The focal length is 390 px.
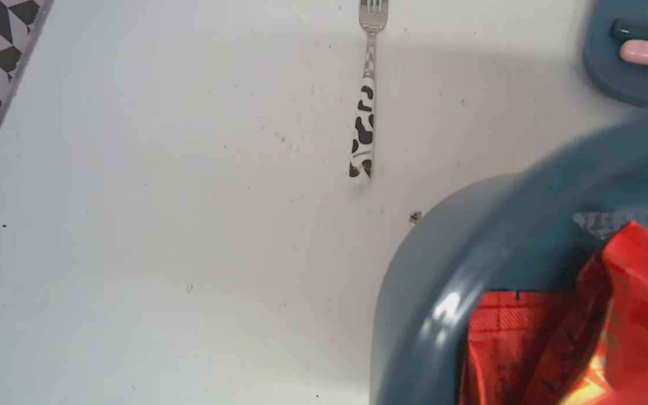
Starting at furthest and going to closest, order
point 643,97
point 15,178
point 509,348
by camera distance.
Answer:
point 15,178
point 643,97
point 509,348

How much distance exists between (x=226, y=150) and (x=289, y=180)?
0.193 ft

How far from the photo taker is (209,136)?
1.095 feet

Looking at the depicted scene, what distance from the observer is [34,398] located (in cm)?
28.9

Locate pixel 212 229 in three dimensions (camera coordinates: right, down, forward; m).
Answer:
(-0.084, 0.021, 0.309)

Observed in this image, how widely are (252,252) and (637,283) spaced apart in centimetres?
24.2

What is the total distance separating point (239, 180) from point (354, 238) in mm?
102

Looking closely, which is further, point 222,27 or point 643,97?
point 222,27

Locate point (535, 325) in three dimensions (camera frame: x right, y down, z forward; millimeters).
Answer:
(68, 37, 117)

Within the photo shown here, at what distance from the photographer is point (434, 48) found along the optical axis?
33.5 centimetres

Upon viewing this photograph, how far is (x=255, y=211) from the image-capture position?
30.8cm

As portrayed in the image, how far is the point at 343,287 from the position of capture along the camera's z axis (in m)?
0.282

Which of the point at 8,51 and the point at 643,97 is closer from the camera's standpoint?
the point at 643,97

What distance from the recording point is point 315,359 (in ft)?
0.886

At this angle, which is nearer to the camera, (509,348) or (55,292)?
(509,348)

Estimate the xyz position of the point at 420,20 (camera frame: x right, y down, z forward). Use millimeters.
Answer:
(87, -149, 345)

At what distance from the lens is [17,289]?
31.7cm

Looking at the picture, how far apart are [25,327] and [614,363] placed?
36.9cm

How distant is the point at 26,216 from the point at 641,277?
15.84 inches

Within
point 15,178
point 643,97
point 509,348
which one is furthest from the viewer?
point 15,178

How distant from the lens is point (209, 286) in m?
0.296

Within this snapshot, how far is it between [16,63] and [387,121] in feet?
1.121

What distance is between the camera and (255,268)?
0.295 metres
